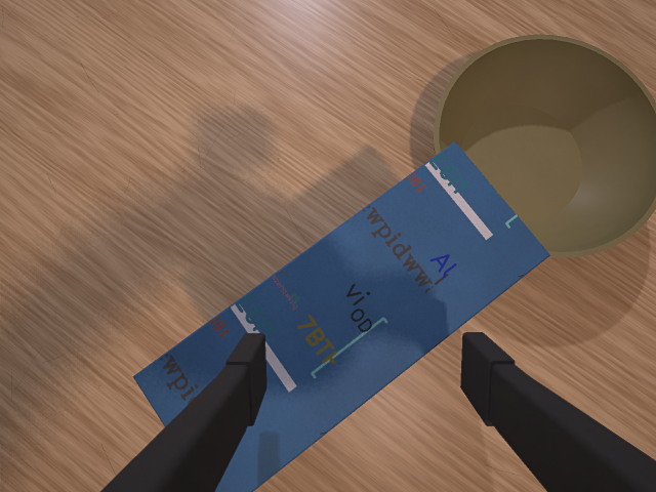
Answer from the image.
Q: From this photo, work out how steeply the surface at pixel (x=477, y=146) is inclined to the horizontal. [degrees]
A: 0
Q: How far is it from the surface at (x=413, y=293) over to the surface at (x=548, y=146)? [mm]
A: 229
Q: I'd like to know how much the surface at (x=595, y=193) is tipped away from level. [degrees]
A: 45
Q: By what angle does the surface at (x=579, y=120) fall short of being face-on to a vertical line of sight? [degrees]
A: 44
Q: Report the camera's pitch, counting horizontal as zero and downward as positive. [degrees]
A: 81
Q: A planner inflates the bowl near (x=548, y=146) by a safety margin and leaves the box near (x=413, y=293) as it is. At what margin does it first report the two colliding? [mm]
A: 22
